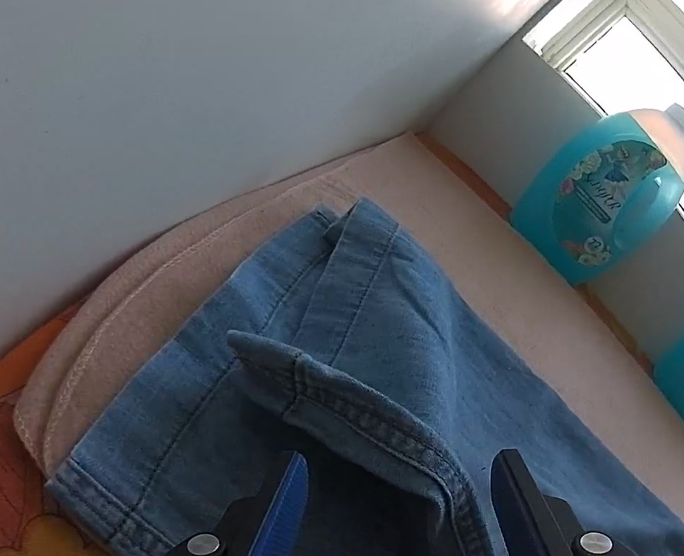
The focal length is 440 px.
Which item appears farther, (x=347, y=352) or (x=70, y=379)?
(x=347, y=352)

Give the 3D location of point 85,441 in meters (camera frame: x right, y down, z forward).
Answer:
(-0.095, 0.053, 0.131)

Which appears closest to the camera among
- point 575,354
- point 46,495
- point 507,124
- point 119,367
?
point 46,495

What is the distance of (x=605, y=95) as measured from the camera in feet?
3.742

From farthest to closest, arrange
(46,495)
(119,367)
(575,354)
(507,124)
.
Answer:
(507,124), (575,354), (119,367), (46,495)

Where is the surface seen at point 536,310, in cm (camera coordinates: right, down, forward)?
(18.8, 2.8, 39.6)

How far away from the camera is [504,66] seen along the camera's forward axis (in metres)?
0.556

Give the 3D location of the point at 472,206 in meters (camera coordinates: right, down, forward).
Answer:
(0.147, -0.085, 0.485)

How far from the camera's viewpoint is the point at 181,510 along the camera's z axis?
5.24 inches

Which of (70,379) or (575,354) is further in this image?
(575,354)

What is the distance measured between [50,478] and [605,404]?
443 mm

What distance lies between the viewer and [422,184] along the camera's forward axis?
441 millimetres

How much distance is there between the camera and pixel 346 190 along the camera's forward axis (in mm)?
354

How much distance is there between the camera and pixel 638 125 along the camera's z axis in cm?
43.3

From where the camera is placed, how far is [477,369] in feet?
0.870

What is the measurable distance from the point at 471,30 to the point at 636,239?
33.5 centimetres

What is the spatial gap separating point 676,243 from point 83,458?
26.51 inches

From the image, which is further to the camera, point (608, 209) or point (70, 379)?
point (608, 209)

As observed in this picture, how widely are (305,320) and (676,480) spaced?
471 millimetres

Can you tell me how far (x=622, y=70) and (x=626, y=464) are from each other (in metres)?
1.295

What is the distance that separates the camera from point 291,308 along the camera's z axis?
0.732ft

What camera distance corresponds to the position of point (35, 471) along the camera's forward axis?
0.395ft

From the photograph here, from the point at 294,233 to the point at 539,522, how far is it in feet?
0.719
